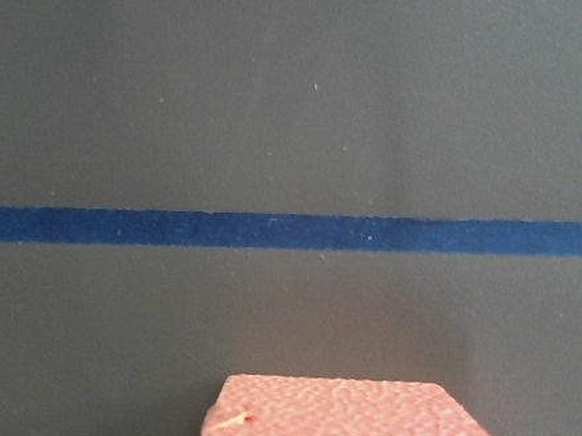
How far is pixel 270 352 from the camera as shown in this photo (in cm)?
17.5

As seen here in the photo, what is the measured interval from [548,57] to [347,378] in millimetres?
109

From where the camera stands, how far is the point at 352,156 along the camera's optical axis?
17.7 cm

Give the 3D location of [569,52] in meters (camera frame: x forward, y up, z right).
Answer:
(0.177, 0.048, 0.080)

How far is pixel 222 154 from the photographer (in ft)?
0.579

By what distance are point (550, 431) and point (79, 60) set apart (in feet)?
0.562

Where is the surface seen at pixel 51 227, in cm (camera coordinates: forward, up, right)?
(17.6, -0.3, -6.8)

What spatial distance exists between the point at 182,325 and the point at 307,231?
44 mm

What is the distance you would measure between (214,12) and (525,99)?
92 mm

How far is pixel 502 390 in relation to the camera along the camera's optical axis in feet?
0.573

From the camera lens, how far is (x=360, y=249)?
0.577ft

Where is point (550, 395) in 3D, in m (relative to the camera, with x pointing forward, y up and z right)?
(0.175, -0.051, 0.075)

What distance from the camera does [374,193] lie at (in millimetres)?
176

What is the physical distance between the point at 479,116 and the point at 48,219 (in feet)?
0.413

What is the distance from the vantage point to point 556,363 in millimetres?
175

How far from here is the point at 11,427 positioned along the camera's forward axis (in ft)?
0.571

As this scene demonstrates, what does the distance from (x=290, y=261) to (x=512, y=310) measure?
0.214 feet

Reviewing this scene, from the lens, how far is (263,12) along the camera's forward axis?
0.582 feet
